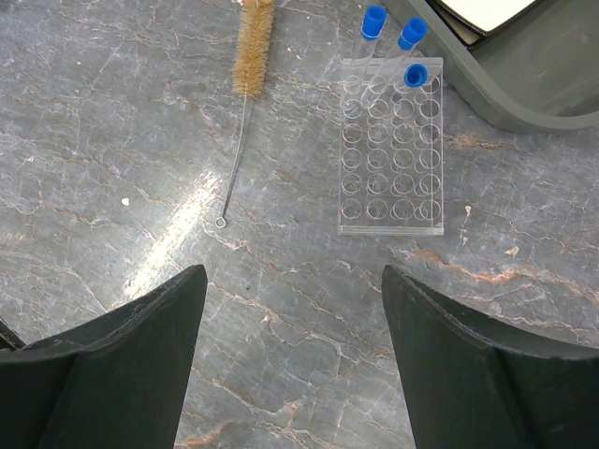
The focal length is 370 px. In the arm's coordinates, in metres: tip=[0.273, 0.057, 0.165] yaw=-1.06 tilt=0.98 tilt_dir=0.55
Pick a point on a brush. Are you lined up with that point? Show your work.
Brush: pixel (253, 41)
Where the gripper would land if it went straight down: (305, 271)
Error right in the image ≈ -0.040 m
Error up in the image ≈ 0.189 m
Image right, in the arm's axes = (cos(yaw), sin(yaw)) = (cos(-1.06), sin(-1.06)) = (0.489, -0.872)
Image up, in the arm's axes = (-sin(yaw), cos(yaw)) = (0.872, 0.489)
Move = error right × image right + error up × image up = -0.040 × (0.489, -0.872) + 0.189 × (0.872, 0.489) = (0.145, 0.127) m
Target = tip + move = (0.273, 0.057) + (0.145, 0.127) = (0.418, 0.184) m
Length of the move = √(0.145² + 0.127²) = 0.193 m
Lined up (within 0.02 m)? 0.193 ≥ 0.02, so no
